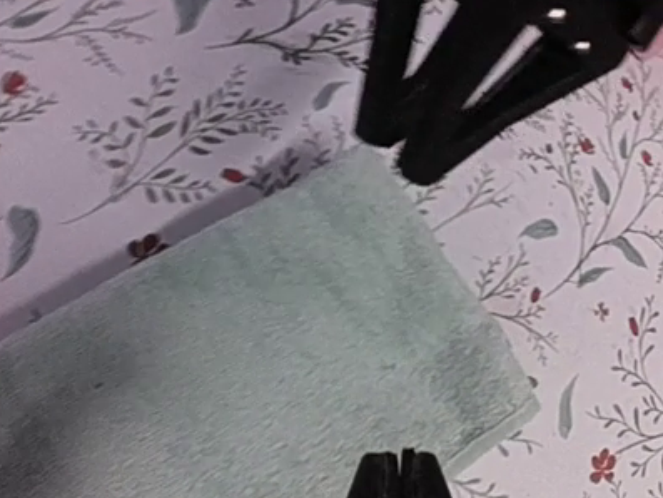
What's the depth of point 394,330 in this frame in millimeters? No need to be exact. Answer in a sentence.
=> In this image, the depth of point 394,330 is roughly 215 mm.
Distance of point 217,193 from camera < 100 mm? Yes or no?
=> No
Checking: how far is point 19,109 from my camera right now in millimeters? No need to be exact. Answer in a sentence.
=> Point 19,109 has a depth from the camera of 203 mm.
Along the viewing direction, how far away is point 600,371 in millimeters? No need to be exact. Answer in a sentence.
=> The distance between the lens and point 600,371 is 260 mm.
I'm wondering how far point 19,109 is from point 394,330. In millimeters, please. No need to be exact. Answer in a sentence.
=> Taking depth into account, point 394,330 and point 19,109 are 173 mm apart.
